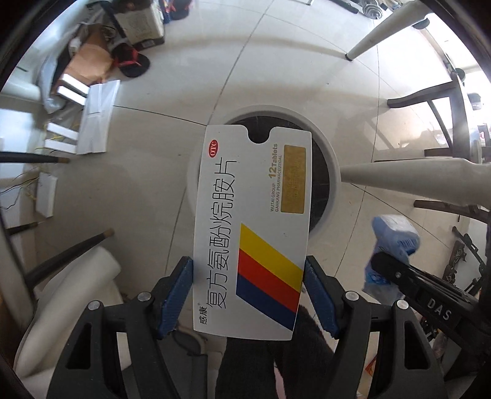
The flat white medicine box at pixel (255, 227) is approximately 6.8 centimetres in width.
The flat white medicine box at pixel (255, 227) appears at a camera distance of 10.7 centimetres.
